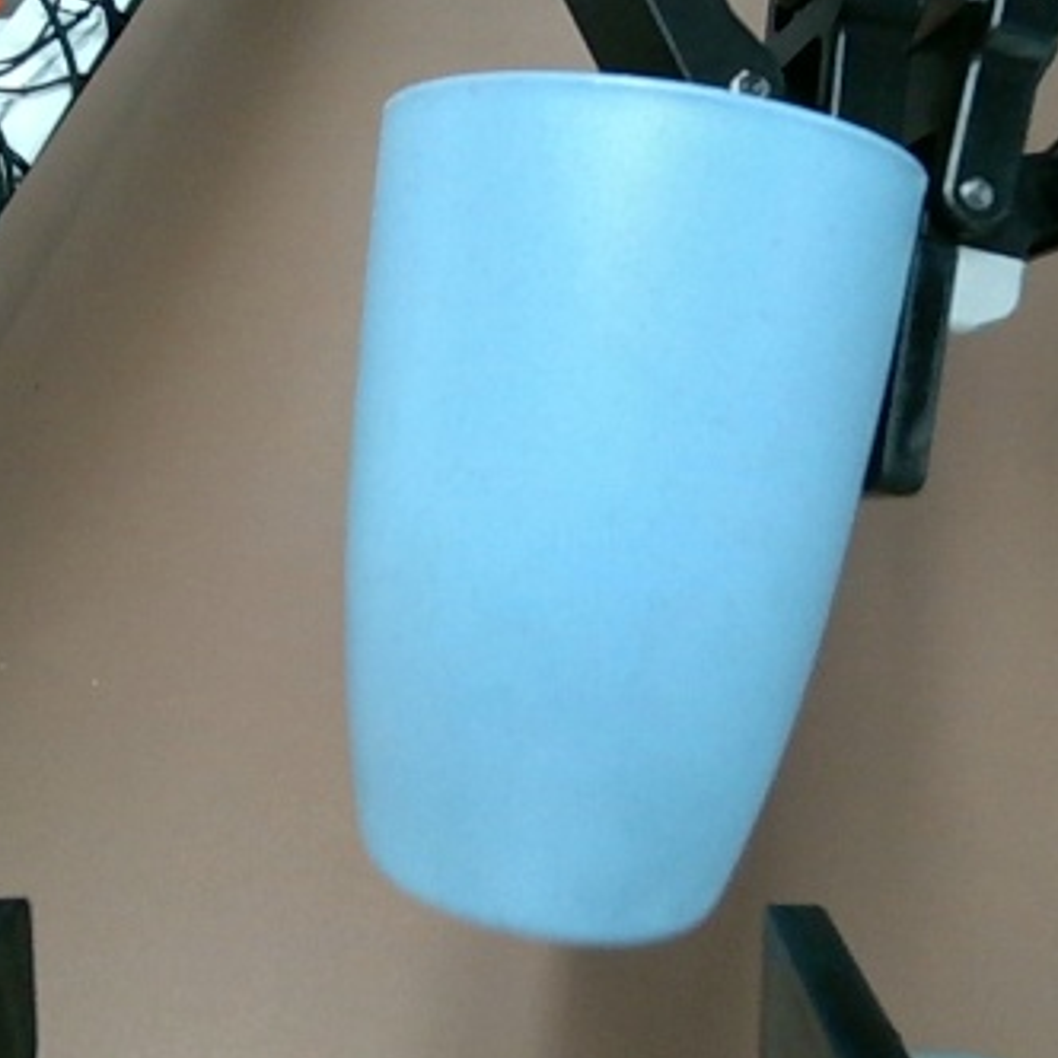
How wide is the cup, for grasping purposes? Tell me briefly. Around 2.9 inches across.
Before I go further, how long is the cup? Tell me briefly. Roughly 4.6 inches at its longest.
